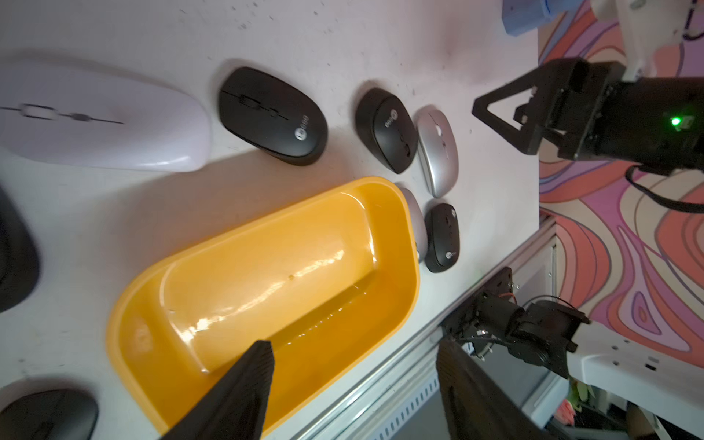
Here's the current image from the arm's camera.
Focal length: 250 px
Give the straight-line distance between the ribbed black mouse @ <441, 219> and the tool tip. A rough figure will do. Tell me briefly. Answer: The gap between the jaw tips and the ribbed black mouse @ <441, 219> is about 11 inches.
